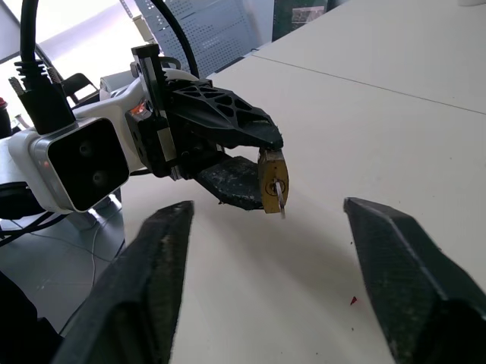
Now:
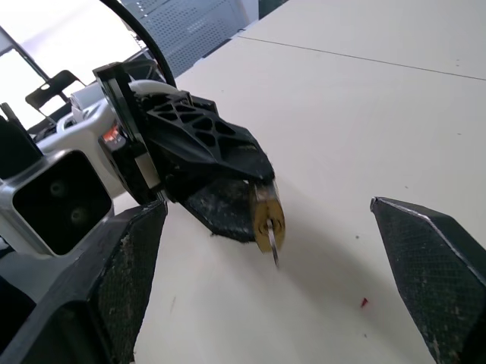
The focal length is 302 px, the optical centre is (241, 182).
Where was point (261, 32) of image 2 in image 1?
[273, 53]
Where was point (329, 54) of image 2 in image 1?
[336, 77]
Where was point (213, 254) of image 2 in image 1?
[212, 251]
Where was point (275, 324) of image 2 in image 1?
[267, 317]
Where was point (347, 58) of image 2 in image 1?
[353, 82]
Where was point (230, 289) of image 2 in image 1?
[227, 283]
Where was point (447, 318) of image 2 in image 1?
on the gripper
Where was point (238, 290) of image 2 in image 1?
[235, 284]
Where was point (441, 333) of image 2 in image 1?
on the gripper
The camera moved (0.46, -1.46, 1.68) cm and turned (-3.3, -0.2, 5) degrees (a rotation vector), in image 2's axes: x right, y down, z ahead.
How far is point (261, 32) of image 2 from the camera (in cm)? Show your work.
Match in image 1: (273, 53)
Lens distortion: small
Without the rotation = (273, 53) rotated by (3.3, 0.2, -5) degrees = (262, 29)
Disparity in y = 29 - 32 = -3 px, too small to triangulate
Depth ≈ 66.8 cm
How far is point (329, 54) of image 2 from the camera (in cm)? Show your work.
Match in image 1: (336, 77)
Lens distortion: small
Without the rotation = (336, 77) rotated by (3.3, 0.2, -5) degrees = (329, 49)
Disparity in y = 49 - 54 = -5 px, too small to triangulate
Depth ≈ 45.0 cm
